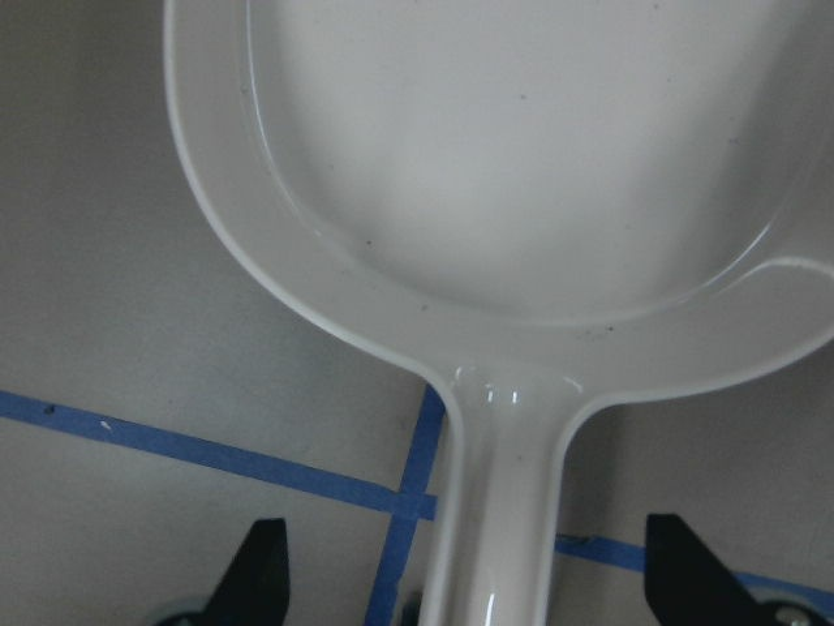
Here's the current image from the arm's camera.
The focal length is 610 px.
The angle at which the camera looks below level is 84 deg.
